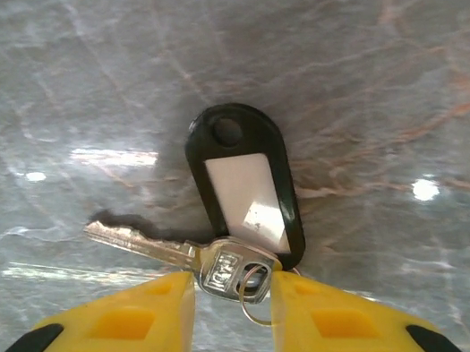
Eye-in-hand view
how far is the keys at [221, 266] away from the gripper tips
I'd put it at 8 millimeters.
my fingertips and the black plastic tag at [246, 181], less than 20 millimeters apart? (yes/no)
no
